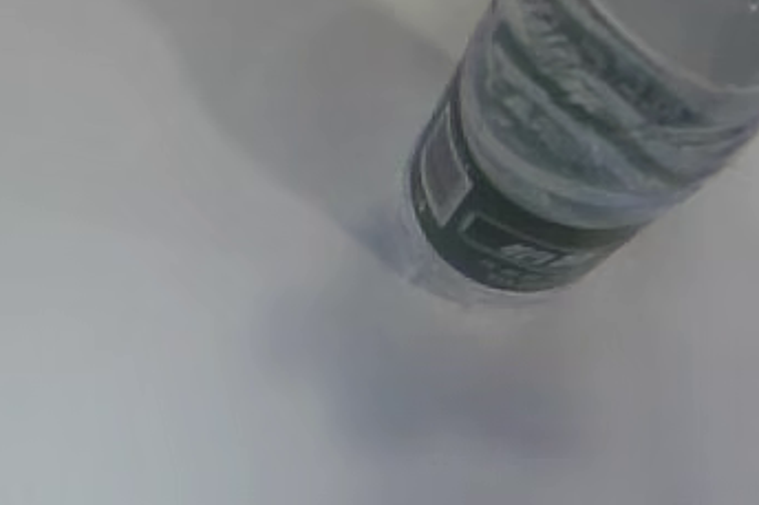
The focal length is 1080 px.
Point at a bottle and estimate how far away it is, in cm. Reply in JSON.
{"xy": [643, 38], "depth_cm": 18.0}
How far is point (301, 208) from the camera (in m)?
0.302
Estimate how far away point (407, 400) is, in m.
0.296
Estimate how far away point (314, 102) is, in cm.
30.7
